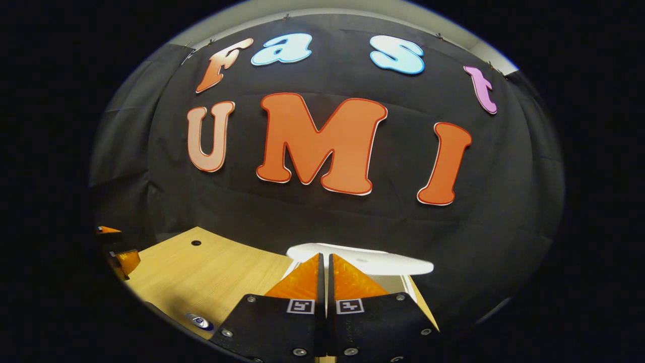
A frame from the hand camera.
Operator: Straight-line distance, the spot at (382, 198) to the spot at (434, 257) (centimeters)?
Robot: 43.9 cm
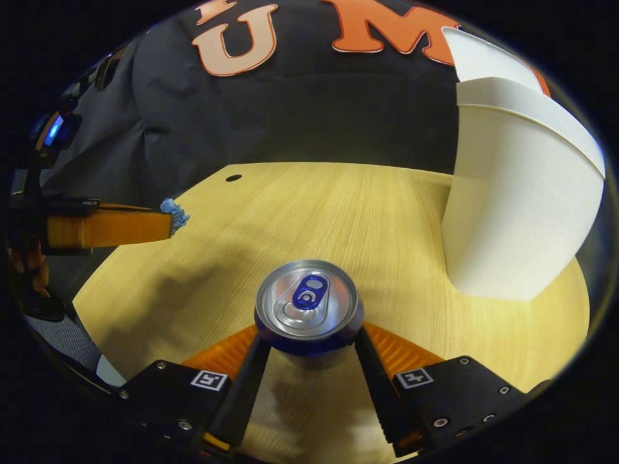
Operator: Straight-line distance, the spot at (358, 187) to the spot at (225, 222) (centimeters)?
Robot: 32.3 cm
